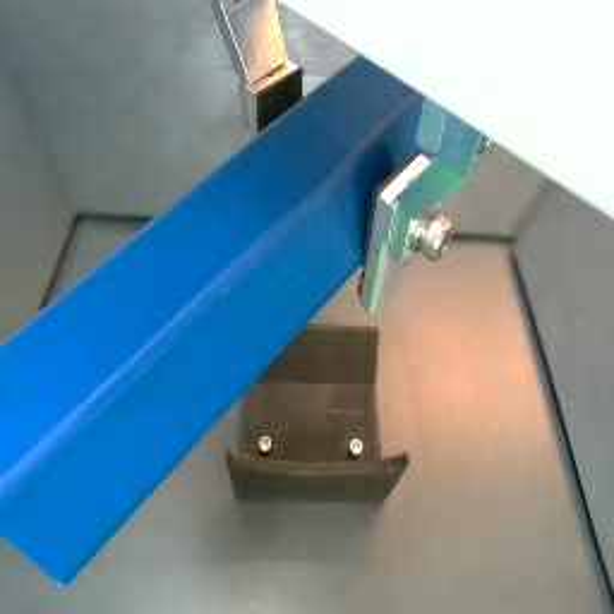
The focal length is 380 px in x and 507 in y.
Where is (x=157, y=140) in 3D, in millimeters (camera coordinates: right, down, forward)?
(-155, -138, 407)

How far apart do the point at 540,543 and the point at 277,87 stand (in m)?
0.322

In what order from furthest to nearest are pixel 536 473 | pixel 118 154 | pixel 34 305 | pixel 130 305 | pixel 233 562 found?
pixel 118 154
pixel 34 305
pixel 536 473
pixel 233 562
pixel 130 305

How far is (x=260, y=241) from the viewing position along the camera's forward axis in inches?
4.30

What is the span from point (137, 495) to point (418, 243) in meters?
0.102

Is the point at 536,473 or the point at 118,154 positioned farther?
the point at 118,154

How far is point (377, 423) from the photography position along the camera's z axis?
32.7 centimetres

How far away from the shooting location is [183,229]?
111 millimetres

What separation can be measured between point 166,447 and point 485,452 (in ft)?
0.993

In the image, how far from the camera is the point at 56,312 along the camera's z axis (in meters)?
0.099

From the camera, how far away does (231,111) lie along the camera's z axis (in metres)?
0.405

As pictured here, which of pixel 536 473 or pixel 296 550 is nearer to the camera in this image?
pixel 296 550

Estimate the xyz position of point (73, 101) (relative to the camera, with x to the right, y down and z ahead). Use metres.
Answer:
(-0.243, -0.167, 0.398)

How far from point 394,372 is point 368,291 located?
0.757 ft

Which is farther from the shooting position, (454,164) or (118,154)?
(118,154)

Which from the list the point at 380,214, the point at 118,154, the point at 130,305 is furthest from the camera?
the point at 118,154

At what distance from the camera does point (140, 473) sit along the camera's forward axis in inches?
4.17

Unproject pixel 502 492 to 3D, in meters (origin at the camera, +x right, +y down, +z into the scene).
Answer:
(0.170, 0.115, 0.311)

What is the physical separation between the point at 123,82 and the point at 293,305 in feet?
1.228

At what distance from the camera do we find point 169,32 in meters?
0.392

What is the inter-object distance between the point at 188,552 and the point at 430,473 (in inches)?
7.91

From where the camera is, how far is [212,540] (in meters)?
0.287

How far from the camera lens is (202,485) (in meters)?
0.305
